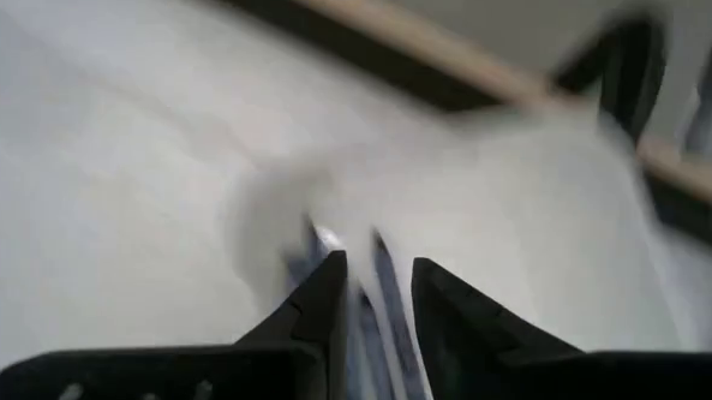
- nearest to cam (the spot at (106, 97)|the spot at (390, 328)): the spot at (390, 328)
- distance from camera to the spot at (226, 249): 195 millimeters
- the spot at (307, 27) depth from viewpoint: 223 millimeters
